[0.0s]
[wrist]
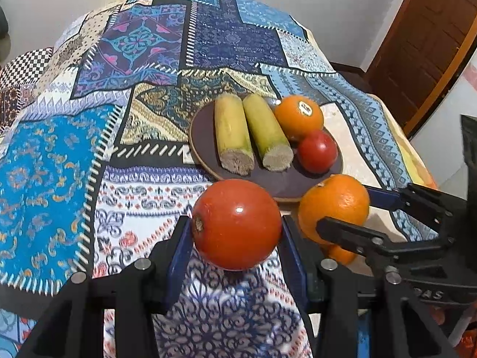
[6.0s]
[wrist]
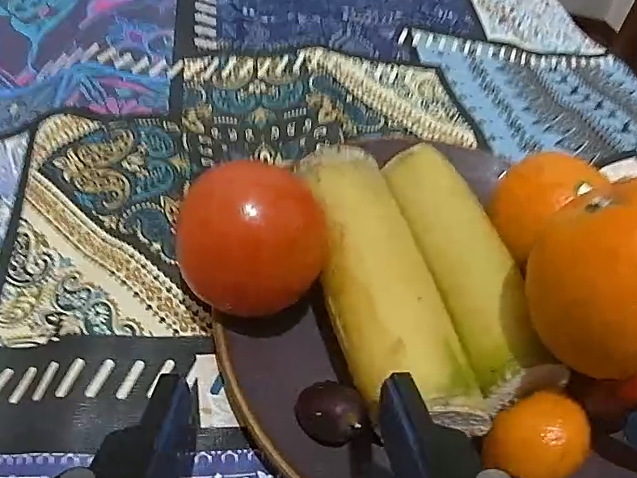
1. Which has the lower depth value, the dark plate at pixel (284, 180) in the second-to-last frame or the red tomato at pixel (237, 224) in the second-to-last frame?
The red tomato, by the look of it.
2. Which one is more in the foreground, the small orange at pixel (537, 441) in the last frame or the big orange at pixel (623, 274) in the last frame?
The big orange, by the look of it.
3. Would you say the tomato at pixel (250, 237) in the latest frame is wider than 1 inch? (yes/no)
yes
